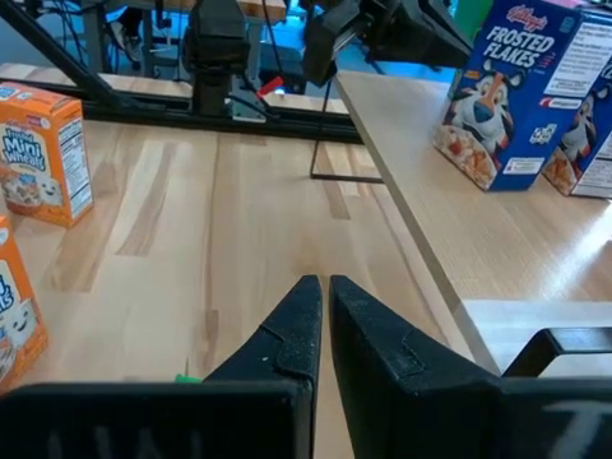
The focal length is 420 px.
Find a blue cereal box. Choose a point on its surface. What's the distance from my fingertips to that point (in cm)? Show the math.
Where the fingertips would meet: pixel (333, 297), depth ≈ 10.9 cm
Blue cereal box: pixel (546, 43), depth ≈ 24.7 cm
Forward = object depth - fingertip depth = 24.7 - 10.9 = 13.8 cm
Right of the fingertips ≈ 14.2 cm
Down from the fingertips ≈ -12.9 cm
Total distance = √(forward² + right² + down²) = √(13.8² + 14.2² + (-12.9)²) = 23.6 cm
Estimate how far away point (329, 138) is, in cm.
66.5
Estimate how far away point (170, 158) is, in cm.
55.2
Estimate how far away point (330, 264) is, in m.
0.43
